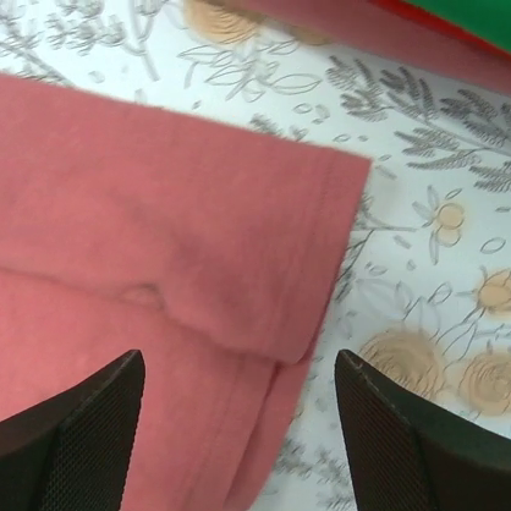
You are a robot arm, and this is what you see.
Distance between end-effector fingertips and the floral table covering seen at (484,281)? A rough figure will do. Reply in plain English.

12 centimetres in a straight line.

